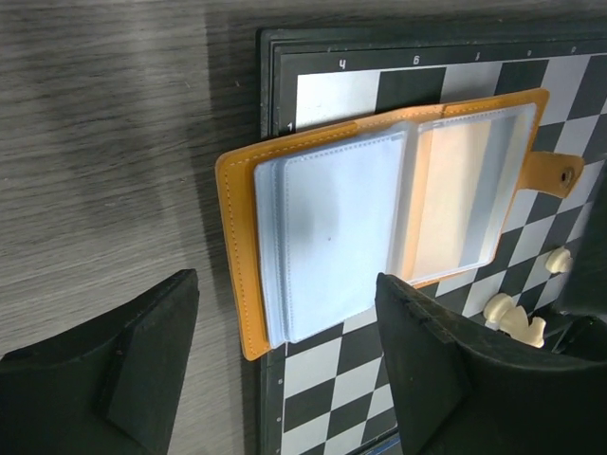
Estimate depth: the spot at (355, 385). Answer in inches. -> 10.6 inches
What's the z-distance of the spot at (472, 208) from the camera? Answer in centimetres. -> 20.7 centimetres
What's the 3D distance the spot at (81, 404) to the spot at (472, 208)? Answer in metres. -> 0.191 metres
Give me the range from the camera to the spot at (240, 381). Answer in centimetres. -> 24.1 centimetres
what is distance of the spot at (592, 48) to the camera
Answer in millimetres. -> 218 millimetres
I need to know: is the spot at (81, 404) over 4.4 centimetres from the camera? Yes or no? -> yes
